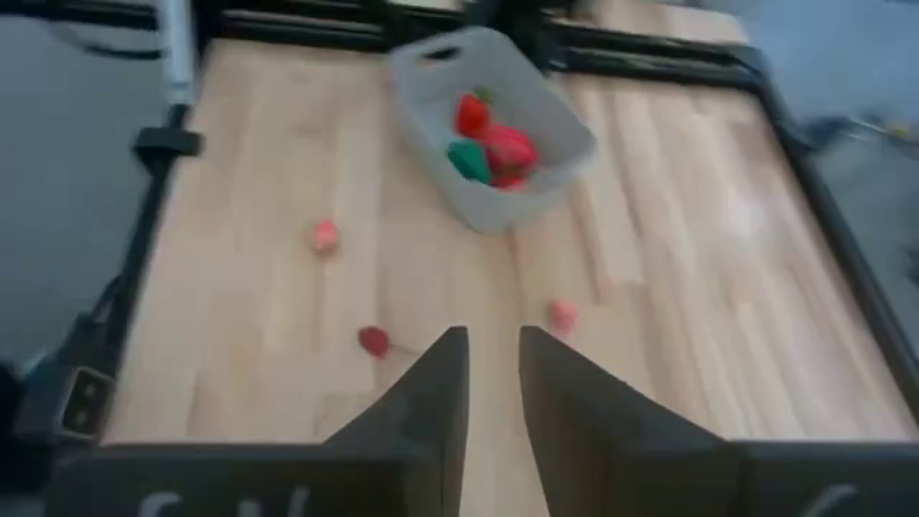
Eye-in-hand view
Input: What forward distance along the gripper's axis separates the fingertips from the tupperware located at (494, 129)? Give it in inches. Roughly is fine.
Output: 16 in.
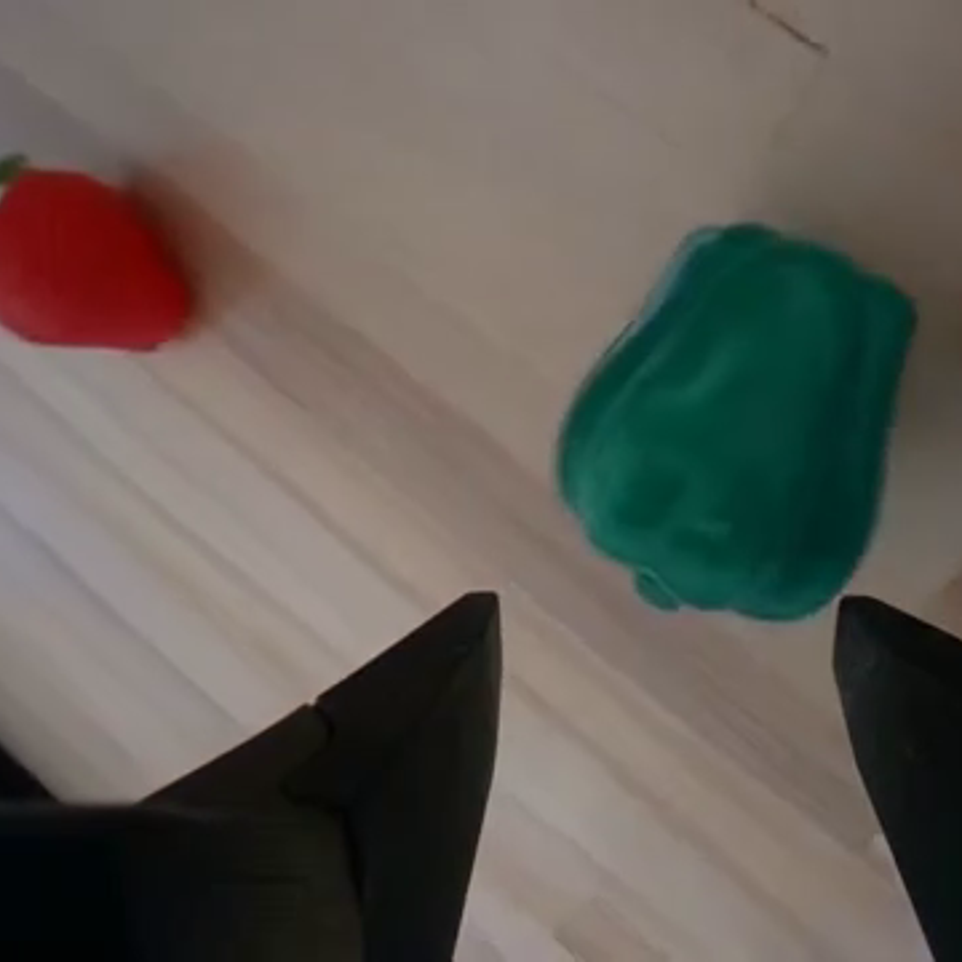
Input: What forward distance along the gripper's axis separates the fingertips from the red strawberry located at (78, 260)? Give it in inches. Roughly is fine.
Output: 4 in.
